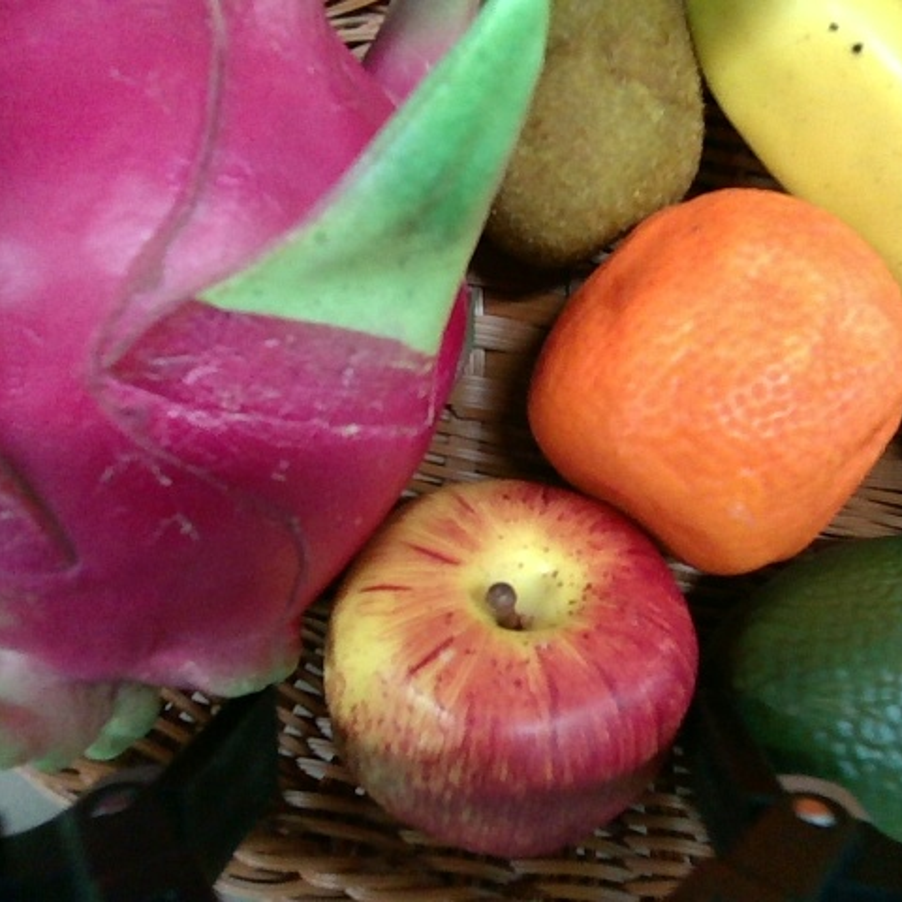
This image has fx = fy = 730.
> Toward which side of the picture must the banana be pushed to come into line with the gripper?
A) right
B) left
B
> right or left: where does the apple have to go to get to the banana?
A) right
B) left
A
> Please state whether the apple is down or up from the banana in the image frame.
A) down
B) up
A
